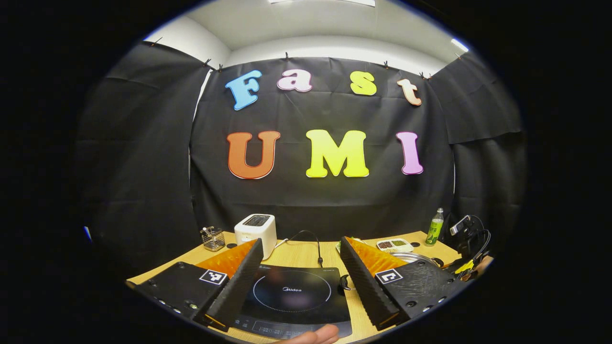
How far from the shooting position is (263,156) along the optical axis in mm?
791

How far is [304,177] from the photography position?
791 millimetres

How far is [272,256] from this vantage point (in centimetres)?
51.5

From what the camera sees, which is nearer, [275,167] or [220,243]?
[220,243]

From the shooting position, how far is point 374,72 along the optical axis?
84.4 cm

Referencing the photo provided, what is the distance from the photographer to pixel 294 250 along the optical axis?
582mm

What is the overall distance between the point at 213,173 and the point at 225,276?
83.9cm

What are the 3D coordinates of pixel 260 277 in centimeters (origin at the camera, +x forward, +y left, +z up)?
(32.5, 12.8, -33.6)

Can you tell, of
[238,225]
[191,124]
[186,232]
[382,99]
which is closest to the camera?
[238,225]

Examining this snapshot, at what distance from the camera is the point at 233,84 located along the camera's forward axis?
80.3cm

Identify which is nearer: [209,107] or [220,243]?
[220,243]

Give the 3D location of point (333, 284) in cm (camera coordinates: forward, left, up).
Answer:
(30.5, -7.5, -33.8)

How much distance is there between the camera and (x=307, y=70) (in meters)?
0.832

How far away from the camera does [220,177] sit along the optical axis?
2.487ft

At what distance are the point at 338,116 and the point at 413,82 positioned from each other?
35.99 inches

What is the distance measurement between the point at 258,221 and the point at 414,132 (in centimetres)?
104.7

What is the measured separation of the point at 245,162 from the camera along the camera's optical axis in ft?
2.557

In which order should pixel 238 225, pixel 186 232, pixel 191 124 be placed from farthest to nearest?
pixel 191 124
pixel 186 232
pixel 238 225

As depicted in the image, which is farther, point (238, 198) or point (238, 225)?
point (238, 198)

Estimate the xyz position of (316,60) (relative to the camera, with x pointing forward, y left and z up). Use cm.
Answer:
(84.7, -8.4, 97.9)

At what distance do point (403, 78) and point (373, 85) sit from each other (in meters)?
0.404

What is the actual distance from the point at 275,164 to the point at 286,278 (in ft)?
2.016

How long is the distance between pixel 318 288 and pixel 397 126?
1000 mm
